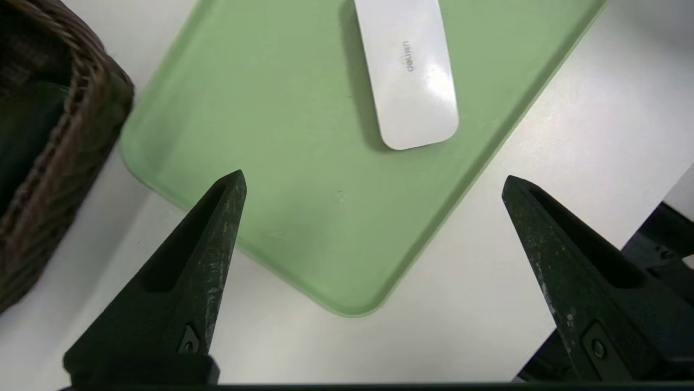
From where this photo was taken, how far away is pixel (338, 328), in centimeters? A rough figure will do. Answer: Approx. 32 centimeters.
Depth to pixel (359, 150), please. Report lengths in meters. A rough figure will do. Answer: Approx. 0.30 meters.
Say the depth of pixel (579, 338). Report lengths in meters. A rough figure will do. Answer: Approx. 0.08 meters.
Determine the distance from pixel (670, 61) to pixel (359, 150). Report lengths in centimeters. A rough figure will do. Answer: Approx. 26 centimeters.
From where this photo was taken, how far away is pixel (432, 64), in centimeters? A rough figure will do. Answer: Approx. 26 centimeters.
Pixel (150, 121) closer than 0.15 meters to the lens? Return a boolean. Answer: False
